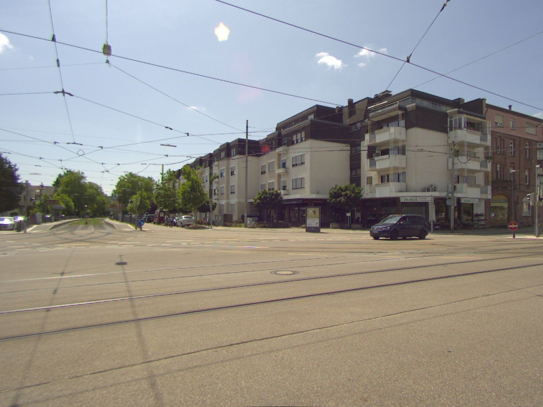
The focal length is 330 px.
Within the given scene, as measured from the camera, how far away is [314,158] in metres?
39.8

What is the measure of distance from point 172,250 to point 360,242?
9.15 meters

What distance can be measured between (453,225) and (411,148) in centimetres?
941

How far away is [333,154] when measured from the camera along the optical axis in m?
41.2

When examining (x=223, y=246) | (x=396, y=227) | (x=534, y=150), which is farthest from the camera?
(x=534, y=150)

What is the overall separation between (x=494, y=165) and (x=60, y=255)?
46.3 metres

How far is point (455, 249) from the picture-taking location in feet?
45.9

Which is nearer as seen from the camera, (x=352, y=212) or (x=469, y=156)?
(x=469, y=156)

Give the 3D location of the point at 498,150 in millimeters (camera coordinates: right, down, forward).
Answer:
(28453, -6417, 41019)

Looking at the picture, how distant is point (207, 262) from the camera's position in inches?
383

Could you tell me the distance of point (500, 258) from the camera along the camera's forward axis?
11.1 meters

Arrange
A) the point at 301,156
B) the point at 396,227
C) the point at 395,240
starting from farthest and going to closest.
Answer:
1. the point at 301,156
2. the point at 396,227
3. the point at 395,240

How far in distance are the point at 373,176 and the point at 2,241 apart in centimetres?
3333

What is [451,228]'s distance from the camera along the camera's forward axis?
103ft

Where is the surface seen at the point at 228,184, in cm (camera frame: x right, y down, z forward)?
(-681, -285, 5298)

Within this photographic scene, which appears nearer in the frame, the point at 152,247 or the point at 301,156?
the point at 152,247

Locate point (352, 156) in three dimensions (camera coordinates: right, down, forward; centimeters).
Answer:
(1022, -570, 4170)

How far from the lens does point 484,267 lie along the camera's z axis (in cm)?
931

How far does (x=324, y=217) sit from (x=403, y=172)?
10340 mm

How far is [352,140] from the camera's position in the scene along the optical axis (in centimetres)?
4141

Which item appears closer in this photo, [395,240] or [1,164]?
[395,240]

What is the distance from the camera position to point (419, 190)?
32772 mm

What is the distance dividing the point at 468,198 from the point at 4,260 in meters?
38.3
